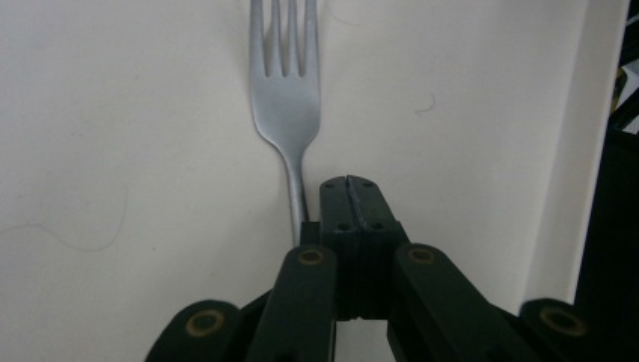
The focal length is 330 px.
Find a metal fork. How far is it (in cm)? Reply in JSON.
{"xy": [287, 97], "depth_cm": 11.8}
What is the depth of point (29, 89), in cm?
10.0
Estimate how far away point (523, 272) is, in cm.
12.8
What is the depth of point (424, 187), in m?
0.125
